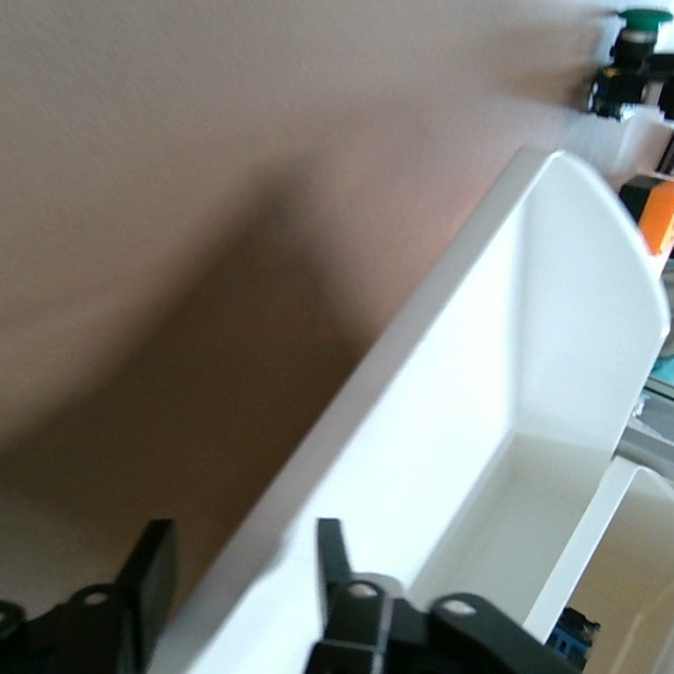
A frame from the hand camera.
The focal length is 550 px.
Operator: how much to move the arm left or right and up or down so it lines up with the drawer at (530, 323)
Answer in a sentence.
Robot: Relative to where the gripper currently aims, the drawer at (530, 323) lies 0.134 meters to the right and 0.062 meters up.
